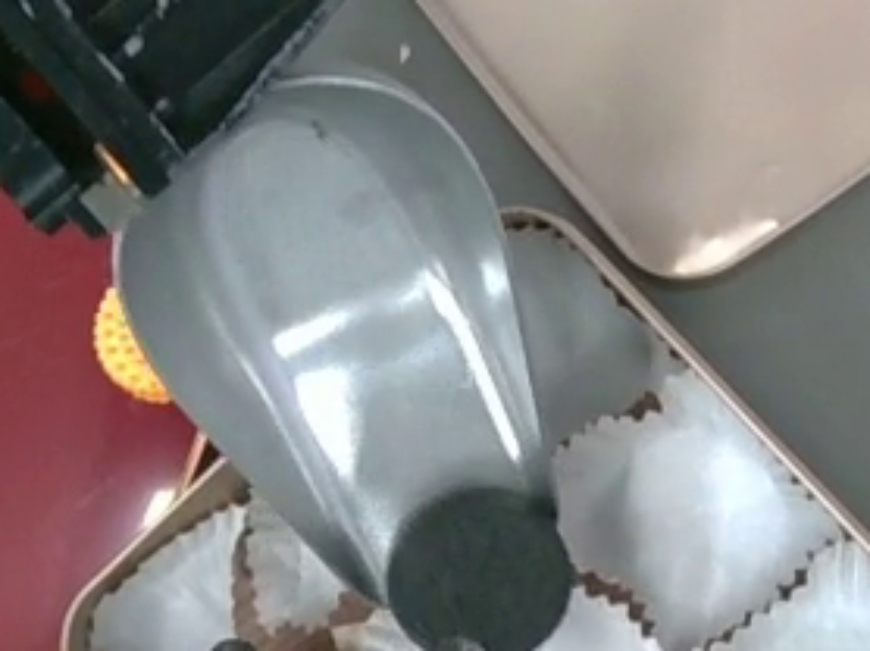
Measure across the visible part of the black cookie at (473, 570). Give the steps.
Real size ≈ 4.0 cm
Opposite edges: (392, 559), (575, 584)
Size in the image = √((575 − 392)² + (584 − 559)²) = 185 px
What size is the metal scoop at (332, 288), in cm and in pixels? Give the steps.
Real size ≈ 8.3 cm
Opposite edges: (225, 137), (471, 485)
Size in the image = √((471 − 225)² + (485 − 137)²) = 426 px
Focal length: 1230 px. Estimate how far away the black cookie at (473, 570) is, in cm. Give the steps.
Depth = focal length × real size ÷ size in the image = 1230 × 4.0 ÷ 185 = 26.6 cm
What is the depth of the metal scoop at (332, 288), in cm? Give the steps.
Depth = focal length × real size ÷ size in the image = 1230 × 8.3 ÷ 426 = 24.0 cm
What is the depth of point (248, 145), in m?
0.222
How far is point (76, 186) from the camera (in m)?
0.204
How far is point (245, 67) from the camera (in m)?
0.216
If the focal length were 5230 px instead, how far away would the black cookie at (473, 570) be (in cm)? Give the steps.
Depth = focal length × real size ÷ size in the image = 5230 × 4.0 ÷ 185 = 113.1 cm
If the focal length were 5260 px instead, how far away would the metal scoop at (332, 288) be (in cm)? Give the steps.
Depth = focal length × real size ÷ size in the image = 5260 × 8.3 ÷ 426 = 102.5 cm
